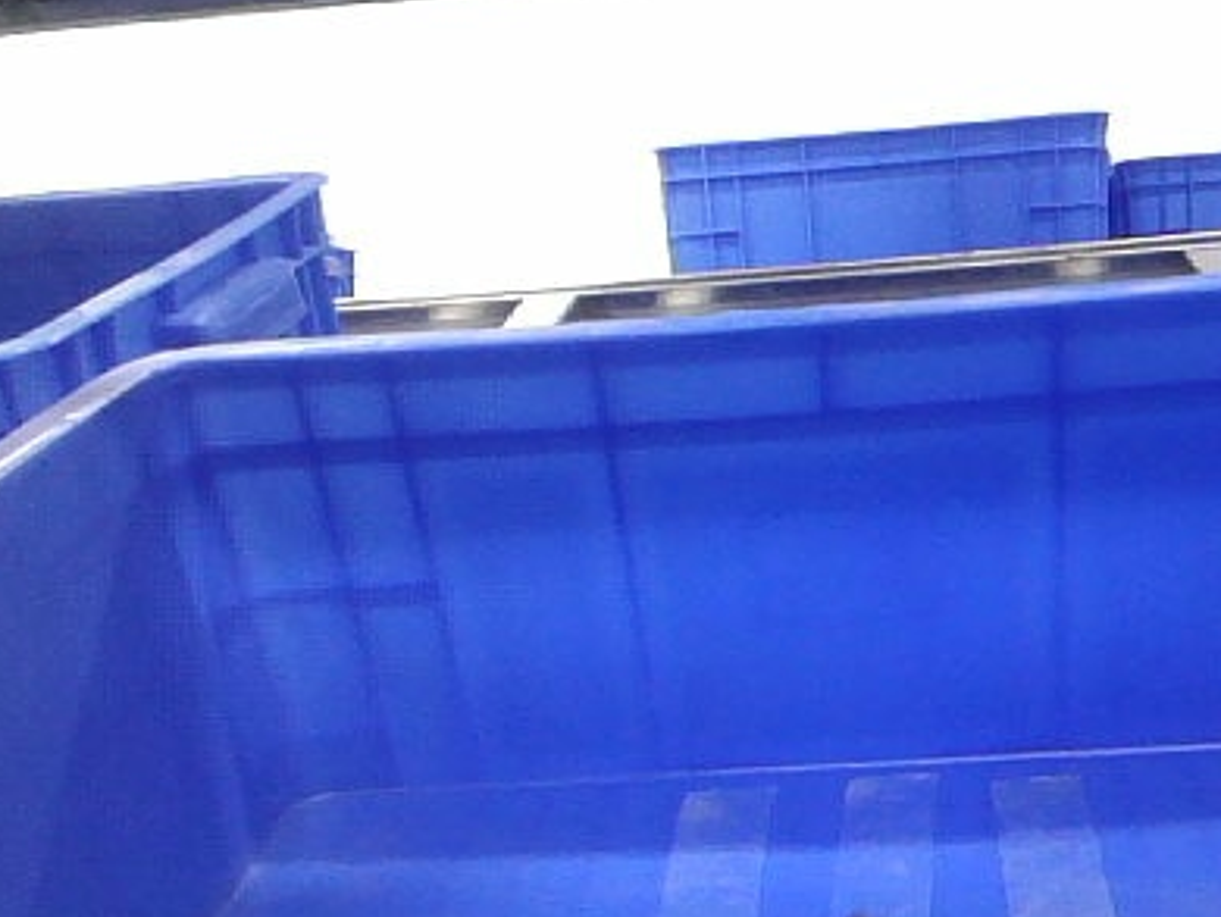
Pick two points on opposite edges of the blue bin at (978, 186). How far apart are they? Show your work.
Real span ≈ 42.8 cm
Edges: (666, 212), (1106, 175)
Apparent span = √((1106 − 666)² + (212 − 175)²) = 442 px
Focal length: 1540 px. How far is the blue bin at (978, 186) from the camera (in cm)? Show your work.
Distance = focal length × real span ÷ apparent span = 1540 × 42.8 ÷ 442 = 149.1 cm
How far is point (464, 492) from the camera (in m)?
0.49
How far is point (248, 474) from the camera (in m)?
0.49
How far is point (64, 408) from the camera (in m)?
0.44
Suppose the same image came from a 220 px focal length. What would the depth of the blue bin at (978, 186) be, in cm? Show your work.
Distance = focal length × real span ÷ apparent span = 220 × 42.8 ÷ 442 = 21.3 cm
